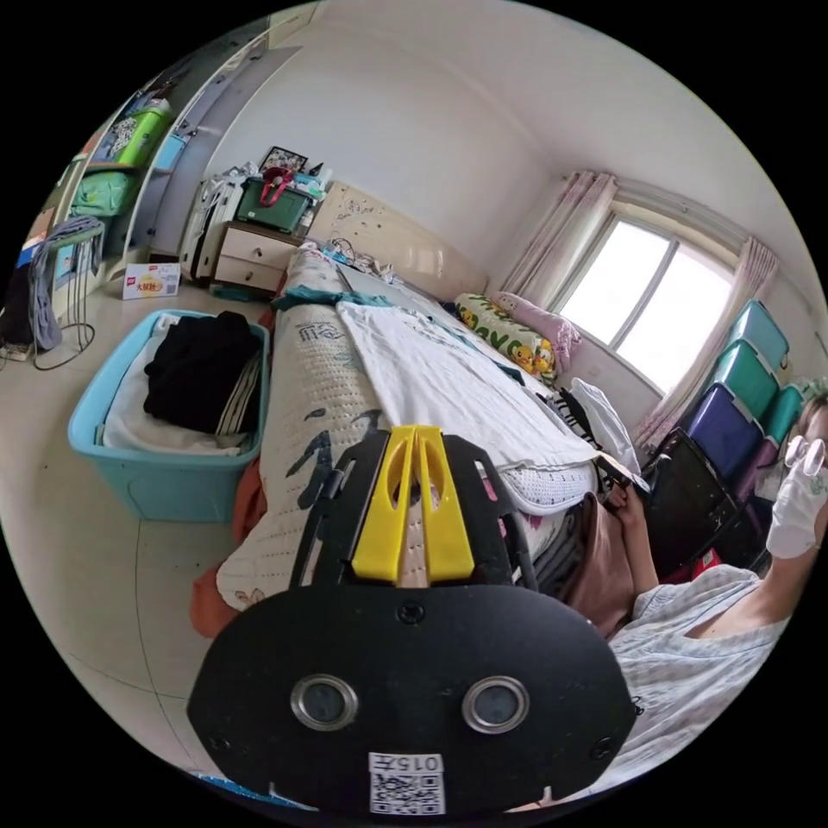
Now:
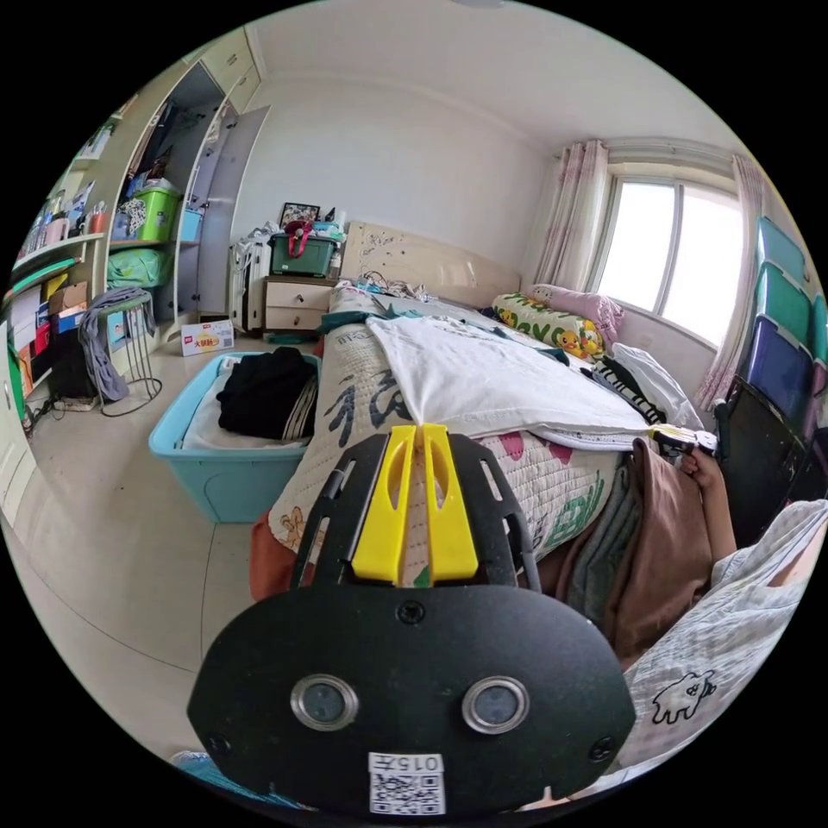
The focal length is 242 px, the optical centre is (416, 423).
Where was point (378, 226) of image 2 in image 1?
[361, 192]
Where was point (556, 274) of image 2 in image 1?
[525, 286]
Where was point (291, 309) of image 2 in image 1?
[247, 262]
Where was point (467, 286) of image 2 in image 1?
[433, 275]
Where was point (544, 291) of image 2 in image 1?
[510, 301]
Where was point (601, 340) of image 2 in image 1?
[553, 360]
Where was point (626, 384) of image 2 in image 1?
[578, 420]
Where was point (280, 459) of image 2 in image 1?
[214, 469]
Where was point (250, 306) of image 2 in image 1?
[204, 251]
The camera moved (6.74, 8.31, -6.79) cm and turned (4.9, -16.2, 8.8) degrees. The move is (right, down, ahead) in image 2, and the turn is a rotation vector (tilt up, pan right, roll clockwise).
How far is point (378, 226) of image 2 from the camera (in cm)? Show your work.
Match in image 1: (361, 192)
Lens distortion: too large to triangulate
Depth by eye ≈ 213.8 cm
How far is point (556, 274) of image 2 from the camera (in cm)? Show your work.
Match in image 1: (525, 286)
Lens distortion: too large to triangulate
Depth by eye ≈ 240.1 cm
